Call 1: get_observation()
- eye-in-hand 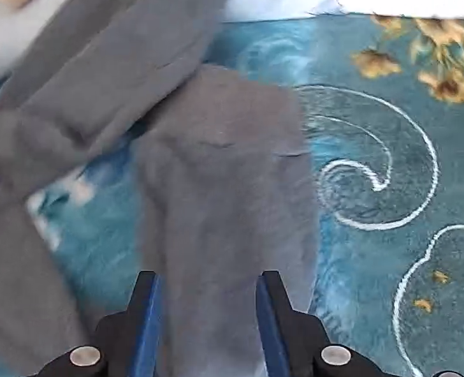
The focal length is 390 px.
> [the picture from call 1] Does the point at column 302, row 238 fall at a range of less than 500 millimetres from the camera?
Yep.
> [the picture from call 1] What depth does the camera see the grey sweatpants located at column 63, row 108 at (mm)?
242 millimetres.
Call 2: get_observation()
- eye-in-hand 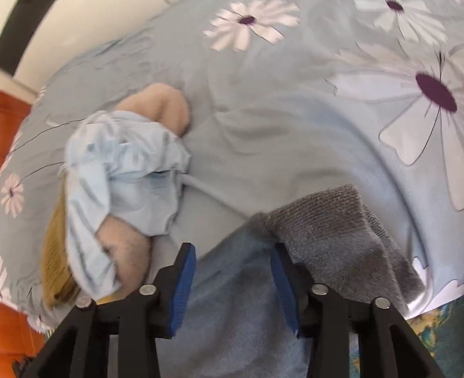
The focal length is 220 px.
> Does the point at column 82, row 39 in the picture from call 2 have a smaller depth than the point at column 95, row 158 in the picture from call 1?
Nope.
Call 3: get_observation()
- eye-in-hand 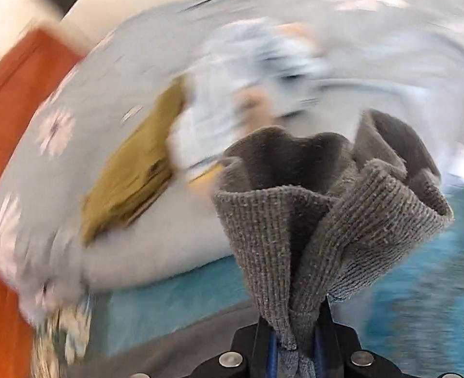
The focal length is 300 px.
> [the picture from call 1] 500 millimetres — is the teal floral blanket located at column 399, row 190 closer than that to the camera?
Yep.
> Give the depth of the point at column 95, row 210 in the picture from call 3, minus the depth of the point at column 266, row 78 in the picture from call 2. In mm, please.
223 millimetres.
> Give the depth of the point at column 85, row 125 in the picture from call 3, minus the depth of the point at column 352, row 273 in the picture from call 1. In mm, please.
586 millimetres.
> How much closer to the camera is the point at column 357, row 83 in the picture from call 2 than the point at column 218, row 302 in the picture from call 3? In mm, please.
190 millimetres.
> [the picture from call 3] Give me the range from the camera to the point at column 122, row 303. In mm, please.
481 millimetres.
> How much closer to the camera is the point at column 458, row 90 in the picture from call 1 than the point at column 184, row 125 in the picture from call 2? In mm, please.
65 millimetres.
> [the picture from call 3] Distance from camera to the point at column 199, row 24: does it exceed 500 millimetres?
Yep.
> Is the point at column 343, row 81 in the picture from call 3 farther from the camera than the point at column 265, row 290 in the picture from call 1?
Yep.
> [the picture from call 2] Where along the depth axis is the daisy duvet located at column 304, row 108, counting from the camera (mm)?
184 millimetres.
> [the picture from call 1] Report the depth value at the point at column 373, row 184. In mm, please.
207 millimetres.
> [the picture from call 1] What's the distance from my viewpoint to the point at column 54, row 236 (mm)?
245 millimetres.
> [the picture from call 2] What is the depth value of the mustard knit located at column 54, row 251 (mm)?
294 millimetres.
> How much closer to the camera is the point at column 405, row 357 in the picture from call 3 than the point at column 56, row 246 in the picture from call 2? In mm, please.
107 millimetres.
